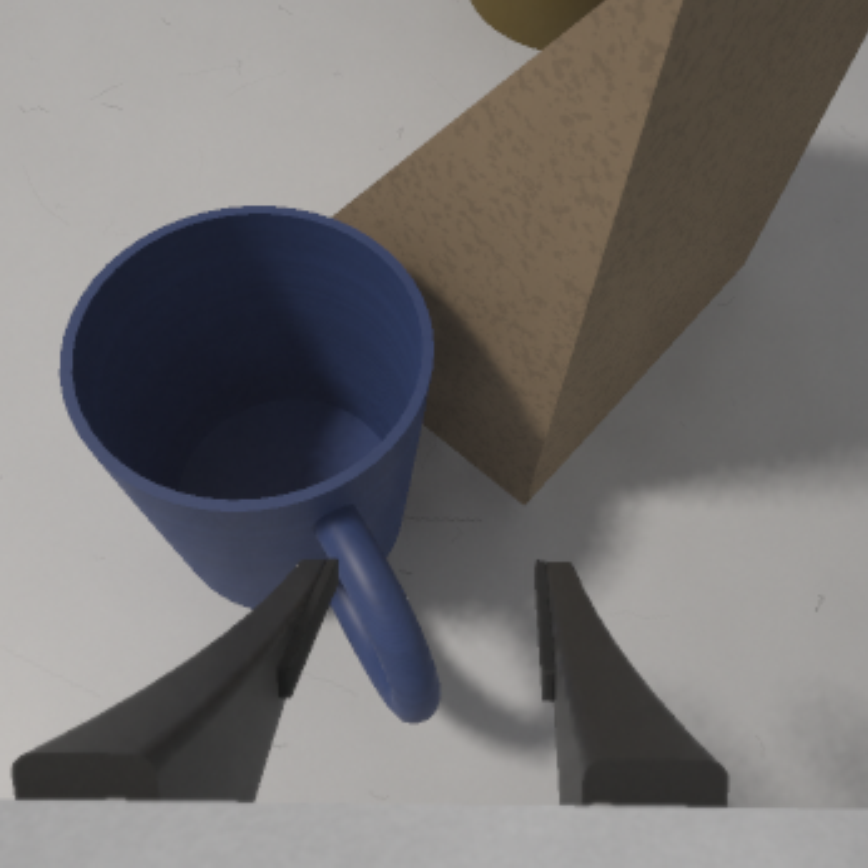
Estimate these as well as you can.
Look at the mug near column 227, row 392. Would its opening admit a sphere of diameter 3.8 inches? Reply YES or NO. NO
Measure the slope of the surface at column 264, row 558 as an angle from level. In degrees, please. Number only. 86
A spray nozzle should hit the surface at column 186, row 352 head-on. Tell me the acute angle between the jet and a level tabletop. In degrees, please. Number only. 4
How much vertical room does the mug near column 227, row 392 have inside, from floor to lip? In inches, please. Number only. 2.9
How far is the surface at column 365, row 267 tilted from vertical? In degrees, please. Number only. 4
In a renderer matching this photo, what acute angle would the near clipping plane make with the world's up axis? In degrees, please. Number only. 62
